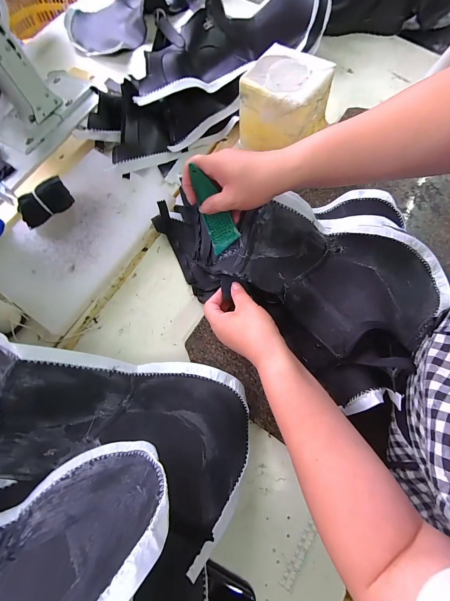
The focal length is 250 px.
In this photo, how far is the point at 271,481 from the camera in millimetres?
359

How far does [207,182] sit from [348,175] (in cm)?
15.7

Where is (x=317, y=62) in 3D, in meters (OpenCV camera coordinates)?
(0.142, -0.368, 0.385)

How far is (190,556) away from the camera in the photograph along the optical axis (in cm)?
25.7

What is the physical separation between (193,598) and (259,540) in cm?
12.7

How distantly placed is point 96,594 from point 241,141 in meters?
0.59

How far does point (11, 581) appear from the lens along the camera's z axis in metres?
0.21

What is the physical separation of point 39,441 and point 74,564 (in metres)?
0.15

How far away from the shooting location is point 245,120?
440 mm

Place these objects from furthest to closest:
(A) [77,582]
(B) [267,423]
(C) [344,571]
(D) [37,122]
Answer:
(D) [37,122] > (B) [267,423] > (C) [344,571] > (A) [77,582]

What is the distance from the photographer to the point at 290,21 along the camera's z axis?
0.52 m

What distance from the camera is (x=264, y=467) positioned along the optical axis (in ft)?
1.19

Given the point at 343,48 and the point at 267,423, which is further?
the point at 343,48

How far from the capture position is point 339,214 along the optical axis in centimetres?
42.0

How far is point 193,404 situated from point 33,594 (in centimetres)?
20.0

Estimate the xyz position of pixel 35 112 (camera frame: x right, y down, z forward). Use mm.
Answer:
(-368, -364, 484)

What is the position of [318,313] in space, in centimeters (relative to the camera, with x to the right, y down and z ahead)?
(13.0, 1.8, 34.6)

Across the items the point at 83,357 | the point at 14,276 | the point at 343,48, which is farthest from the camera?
the point at 343,48

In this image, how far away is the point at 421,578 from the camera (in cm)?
16.8

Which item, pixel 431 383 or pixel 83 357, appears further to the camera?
pixel 83 357

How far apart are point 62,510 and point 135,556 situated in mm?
131

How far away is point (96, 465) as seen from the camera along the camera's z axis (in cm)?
25.8

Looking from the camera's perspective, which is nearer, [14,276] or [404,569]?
[404,569]
